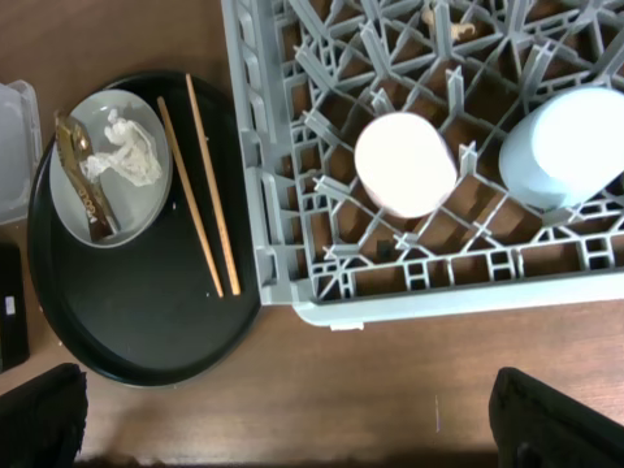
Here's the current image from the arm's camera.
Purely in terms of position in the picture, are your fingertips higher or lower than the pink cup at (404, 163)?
Lower
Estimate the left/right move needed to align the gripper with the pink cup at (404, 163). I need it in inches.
Right 3.1 in
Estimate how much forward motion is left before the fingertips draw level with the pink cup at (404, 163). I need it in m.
Roughly 0.205 m
